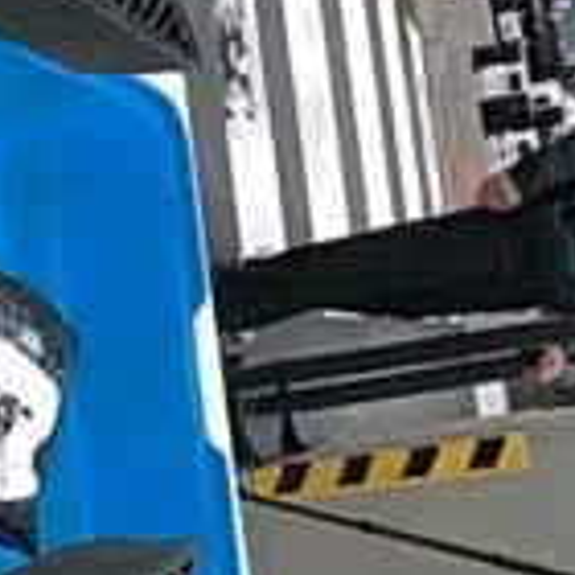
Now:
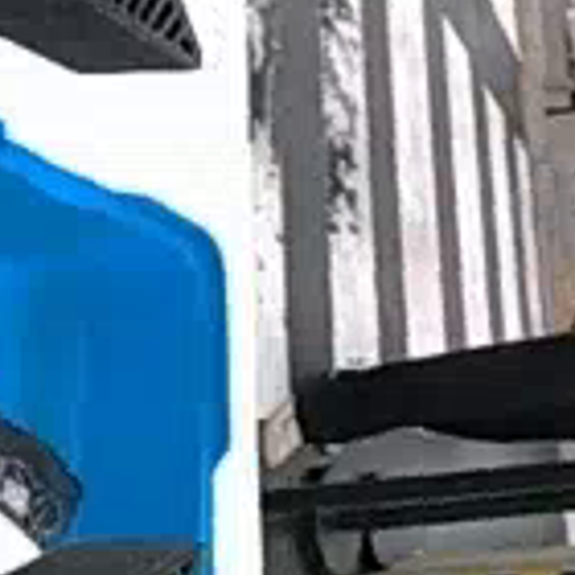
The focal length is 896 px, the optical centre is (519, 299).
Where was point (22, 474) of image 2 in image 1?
[31, 321]
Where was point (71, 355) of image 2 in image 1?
[52, 220]
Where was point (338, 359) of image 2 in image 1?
[245, 247]
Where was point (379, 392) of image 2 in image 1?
[286, 277]
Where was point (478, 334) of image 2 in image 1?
[380, 216]
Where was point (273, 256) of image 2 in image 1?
hidden
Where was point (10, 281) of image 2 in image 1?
out of view
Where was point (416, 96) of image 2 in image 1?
out of view
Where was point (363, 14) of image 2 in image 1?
out of view
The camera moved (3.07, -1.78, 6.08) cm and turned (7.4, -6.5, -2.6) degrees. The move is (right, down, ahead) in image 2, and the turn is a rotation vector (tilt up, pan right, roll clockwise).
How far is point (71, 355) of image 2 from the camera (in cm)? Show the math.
Match in image 1: (52, 220)
Lens distortion: small
Corrected for the turn = (52, 220) rotated by (-7.4, 6.5, 2.6) degrees = (177, 319)
Parallax in x = 177 - 71 = 106 px
Pixels from centre = 177 - 519 = -342 px
Depth = (focal length * move right - pixels from centre * move ahead) / parallax = (896 * 3.07 - (-342) * 6.08) / 106 = (2750.72 - (-2079.36)) / 106 = 4830.08 / 106 = 45.6 cm
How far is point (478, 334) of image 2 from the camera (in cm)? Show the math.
Match in image 1: (380, 216)
Lens distortion: small
Corrected for the turn = (380, 216) rotated by (-7.4, 6.5, 2.6) degrees = (484, 328)
Parallax in x = 484 - 478 = 6 px, too small to triangulate
Depth by eye ≈ 462.2 cm
